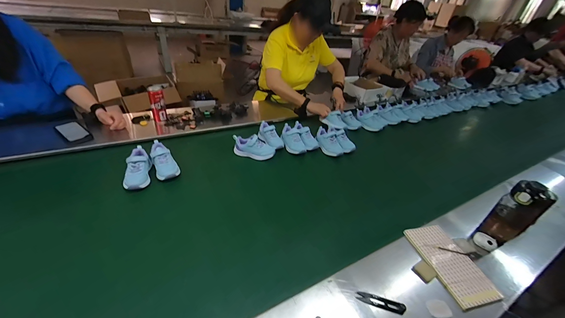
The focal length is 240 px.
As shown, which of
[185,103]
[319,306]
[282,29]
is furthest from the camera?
[185,103]

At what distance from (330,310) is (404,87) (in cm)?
170.4

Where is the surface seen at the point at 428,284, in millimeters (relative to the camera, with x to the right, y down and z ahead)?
(357, 306, 588)

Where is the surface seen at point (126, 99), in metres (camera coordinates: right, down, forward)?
(-1.317, -0.507, 2.034)

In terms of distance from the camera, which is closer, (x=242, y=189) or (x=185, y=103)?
(x=242, y=189)

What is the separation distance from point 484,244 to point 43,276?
3.672ft

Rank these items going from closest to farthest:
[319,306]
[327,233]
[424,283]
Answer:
1. [319,306]
2. [424,283]
3. [327,233]

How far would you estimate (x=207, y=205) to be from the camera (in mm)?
758

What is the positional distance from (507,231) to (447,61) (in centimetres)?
213.1

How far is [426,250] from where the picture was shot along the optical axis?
65.3 centimetres

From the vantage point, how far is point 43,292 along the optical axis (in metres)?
0.512

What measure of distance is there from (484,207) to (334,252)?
0.869 metres

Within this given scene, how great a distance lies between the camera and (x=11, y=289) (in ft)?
1.660

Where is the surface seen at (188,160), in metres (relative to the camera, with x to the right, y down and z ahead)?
(-0.351, 0.005, 0.899)

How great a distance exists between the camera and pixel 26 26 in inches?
35.38

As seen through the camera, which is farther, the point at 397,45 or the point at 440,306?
the point at 397,45

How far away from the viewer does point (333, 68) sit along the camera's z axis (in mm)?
1441

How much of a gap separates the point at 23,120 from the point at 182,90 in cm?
131.5

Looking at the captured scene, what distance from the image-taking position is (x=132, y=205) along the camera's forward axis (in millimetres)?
692

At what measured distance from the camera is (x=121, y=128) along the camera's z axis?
3.258ft

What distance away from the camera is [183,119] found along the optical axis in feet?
3.678

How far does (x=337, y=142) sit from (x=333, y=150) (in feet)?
0.143

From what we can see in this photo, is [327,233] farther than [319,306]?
Yes
